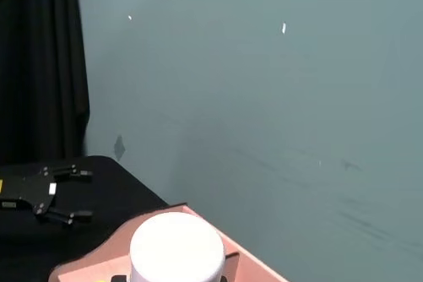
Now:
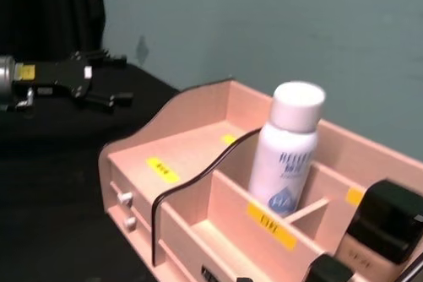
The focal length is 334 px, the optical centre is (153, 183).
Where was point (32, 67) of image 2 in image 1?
[0, 181]
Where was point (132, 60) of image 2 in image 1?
[111, 154]
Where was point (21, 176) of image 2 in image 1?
out of view
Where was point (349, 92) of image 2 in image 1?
[292, 220]
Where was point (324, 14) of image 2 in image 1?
[268, 150]
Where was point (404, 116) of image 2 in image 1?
[339, 250]
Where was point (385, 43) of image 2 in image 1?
[317, 183]
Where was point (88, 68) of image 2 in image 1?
[53, 185]
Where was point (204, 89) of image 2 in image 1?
[156, 214]
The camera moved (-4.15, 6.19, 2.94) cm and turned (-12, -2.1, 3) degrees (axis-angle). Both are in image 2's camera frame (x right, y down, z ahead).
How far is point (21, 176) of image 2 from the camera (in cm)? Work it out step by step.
In image 1: out of view, so can't triangulate
Depth by eye ≈ 48.4 cm
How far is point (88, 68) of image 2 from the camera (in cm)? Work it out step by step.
In image 1: (53, 185)
Lens distortion: small
Without the rotation = (53, 185) rotated by (12, 2.1, -3) degrees = (63, 119)
Disparity in y = 119 - 68 = 51 px
Pixels from centre = 119 - 183 = -64 px
Depth = (focal length × move down - pixels from centre × move ahead) / disparity = (334 × 6.19 - (-64) × 2.94) / 51 = (2067.46 - (-188.16)) / 51 = 2255.62 / 51 = 44.2 cm
